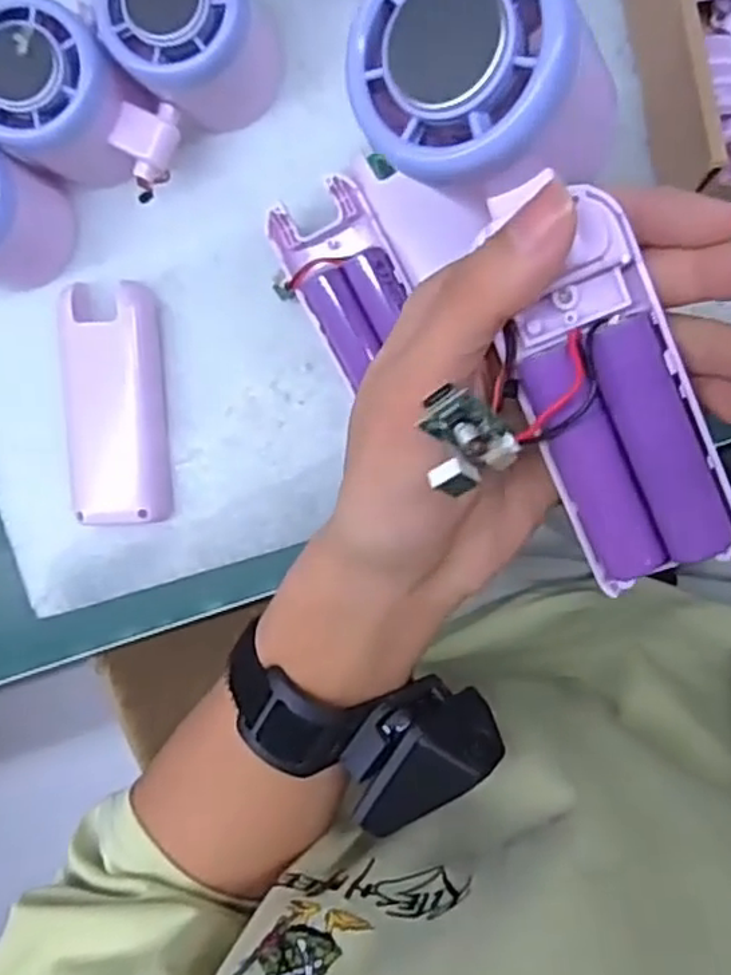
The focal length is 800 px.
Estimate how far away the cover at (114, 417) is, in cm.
35.4
